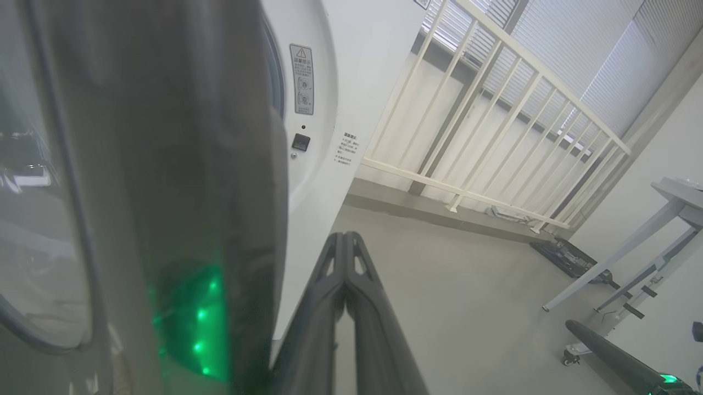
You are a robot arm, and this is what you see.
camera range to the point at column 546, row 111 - 1.4m
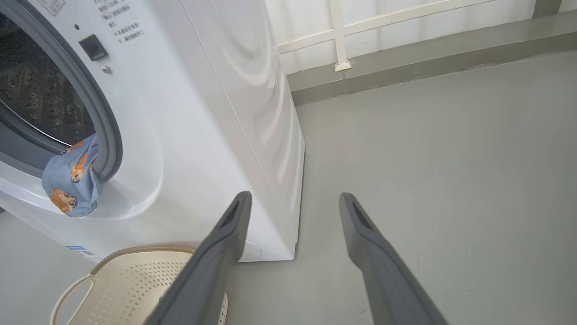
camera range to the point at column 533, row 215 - 0.4m
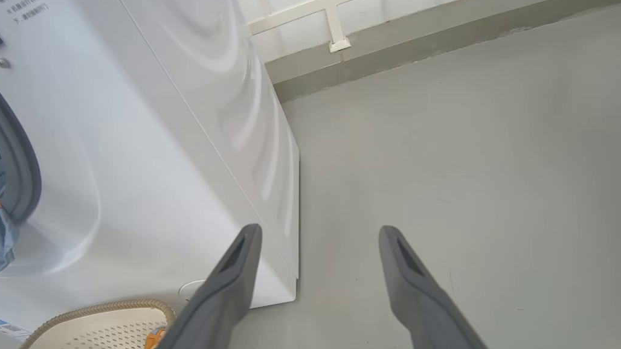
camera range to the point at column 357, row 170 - 0.6m
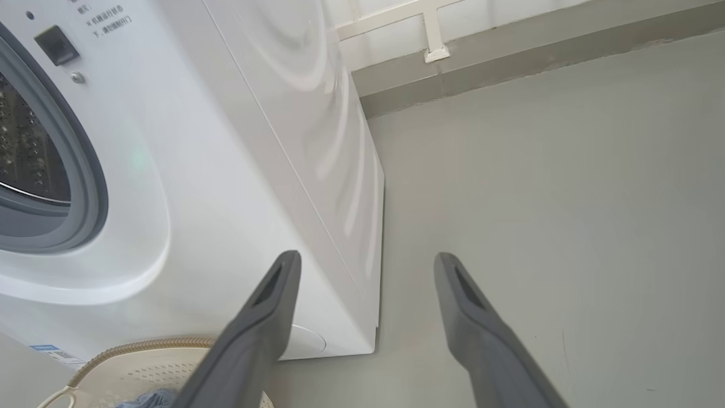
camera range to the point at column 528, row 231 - 0.5m
